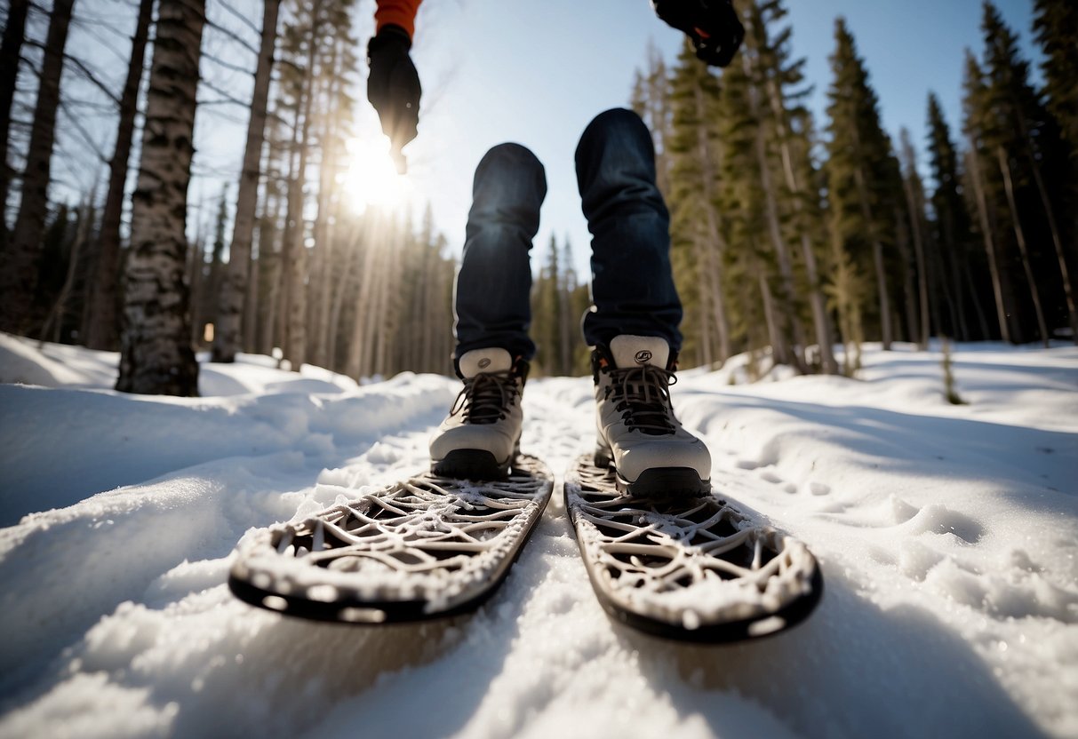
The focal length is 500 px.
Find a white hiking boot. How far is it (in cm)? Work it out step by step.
Location: (644, 423)
Edges: (615, 338), (672, 496)
Span in pixels = sqrt((672 - 615)**2 + (496 - 338)**2) = 168 px
True span ~ 21.9 cm
Depth = focal length * true span / span in pixels = 500 * 21.9 / 168 = 65.2 cm
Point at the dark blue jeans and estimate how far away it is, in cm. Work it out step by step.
Location: (608, 223)
Edges: (457, 312), (658, 188)
Span in pixels = sqrt((658 - 457)**2 + (312 - 188)**2) = 236 px
True span ~ 36.8 cm
Depth = focal length * true span / span in pixels = 500 * 36.8 / 236 = 78.0 cm
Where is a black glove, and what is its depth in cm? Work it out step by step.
Location: (394, 87)
Edges: (387, 26), (403, 170)
Span in pixels = sqrt((403 - 387)**2 + (170 - 26)**2) = 145 px
True span ~ 23.6 cm
Depth = focal length * true span / span in pixels = 500 * 23.6 / 145 = 81.4 cm
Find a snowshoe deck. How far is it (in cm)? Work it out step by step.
Location: (396, 550)
Edges: (232, 591), (542, 511)
Span in pixels = sqrt((542 - 232)**2 + (591 - 511)**2) = 320 px
True span ~ 27.9 cm
Depth = focal length * true span / span in pixels = 500 * 27.9 / 320 = 43.6 cm
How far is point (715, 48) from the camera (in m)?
0.871
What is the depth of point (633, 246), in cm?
74.6
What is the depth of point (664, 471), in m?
0.578
